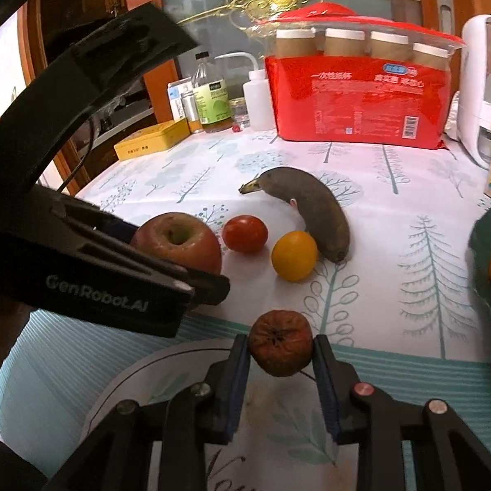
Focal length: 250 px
<question>Left or right: which way does the dark green leaf-shaped dish at pixel column 485, row 240 travel to reach the white leaf-print plate at pixel column 181, row 362 in this shot?
1: left 2: right</question>
<answer>1</answer>
<question>is a 7 centimeters opening between the fingers wide enough for the wrinkled brown fruit at pixel column 280, row 349?
1: Yes 2: No</question>
<answer>1</answer>
<question>Which horizontal direction does the wrinkled brown fruit at pixel column 280, row 349 take toward the white leaf-print plate at pixel column 181, row 362 in this image, right or left?
1: right 2: left</question>
<answer>2</answer>
<question>In the image, to move the white leaf-print plate at pixel column 181, row 362 to the dark green leaf-shaped dish at pixel column 485, row 240, is the direction down or up?
1: up 2: down</question>
<answer>1</answer>
<question>With the camera as the reference point, is the dark green leaf-shaped dish at pixel column 485, row 240 farther or closer than the wrinkled brown fruit at pixel column 280, row 349?
1: farther 2: closer</question>
<answer>1</answer>
<question>Relative to where the wrinkled brown fruit at pixel column 280, row 349 is in the frame, is the dark green leaf-shaped dish at pixel column 485, row 240 up or down?
1: down 2: up</question>
<answer>2</answer>
